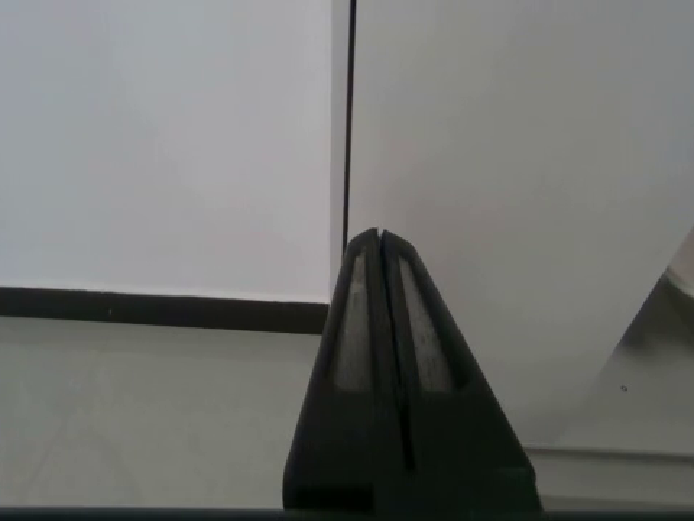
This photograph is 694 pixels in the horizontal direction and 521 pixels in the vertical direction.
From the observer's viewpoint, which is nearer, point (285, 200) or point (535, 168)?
point (535, 168)

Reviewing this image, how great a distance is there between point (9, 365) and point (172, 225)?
33.1 centimetres

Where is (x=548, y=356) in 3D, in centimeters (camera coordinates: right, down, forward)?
(16.4, 7.8, 38.3)

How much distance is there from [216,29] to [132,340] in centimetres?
46.1

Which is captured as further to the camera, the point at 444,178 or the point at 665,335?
the point at 665,335

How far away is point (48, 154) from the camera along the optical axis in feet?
1.814

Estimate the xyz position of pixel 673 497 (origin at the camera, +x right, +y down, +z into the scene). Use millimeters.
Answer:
(384, 278, 551)

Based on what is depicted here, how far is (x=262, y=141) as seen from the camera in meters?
0.532

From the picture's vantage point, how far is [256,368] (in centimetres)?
67.1

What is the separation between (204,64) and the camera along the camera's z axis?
18.95 inches

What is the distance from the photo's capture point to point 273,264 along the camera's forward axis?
2.109 feet

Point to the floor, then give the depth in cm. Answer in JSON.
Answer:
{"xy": [96, 407], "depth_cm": 62.7}

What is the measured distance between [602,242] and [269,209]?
1.270 ft

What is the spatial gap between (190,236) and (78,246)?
16.1 centimetres

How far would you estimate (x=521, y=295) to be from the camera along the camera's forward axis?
13.29 inches

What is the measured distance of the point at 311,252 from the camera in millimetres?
628

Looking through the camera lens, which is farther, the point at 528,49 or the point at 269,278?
the point at 269,278

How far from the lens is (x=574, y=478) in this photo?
56.6 centimetres
